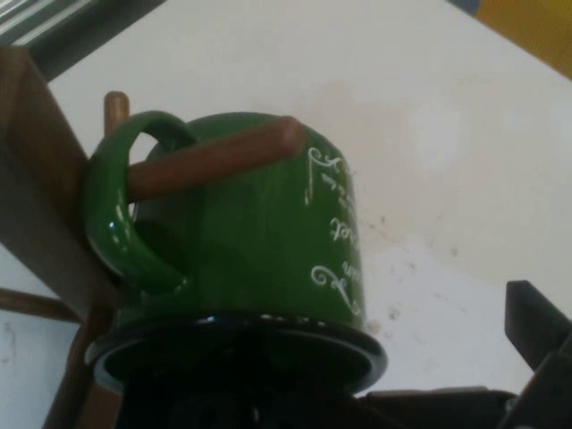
Input: Which is nearer to us in this shot, the spot at (548,232) or the spot at (402,28)?
Output: the spot at (548,232)
Input: Tell me how far into the scene the spot at (407,79) sits, measured from the camera. Report lengths in mm. Roughly is fine. Don't use digits.
Output: five hundred four millimetres
Input: I need the actual distance from the spot at (407,79) to the spot at (440,96), not the on-screen one. Report lengths in mm. Roughly is fine. Don't use digits.
Output: thirty-four millimetres
